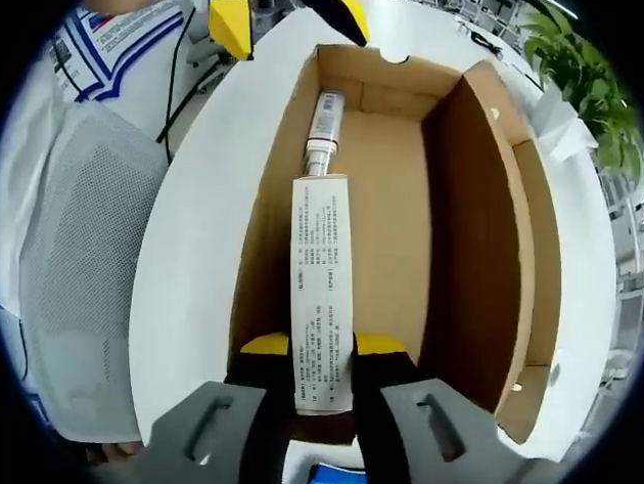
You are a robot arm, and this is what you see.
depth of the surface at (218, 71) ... 123.3 centimetres.
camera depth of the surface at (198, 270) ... 18.4 centimetres.
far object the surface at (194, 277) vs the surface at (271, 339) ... The surface at (194, 277).
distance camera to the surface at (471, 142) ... 13.8 centimetres.
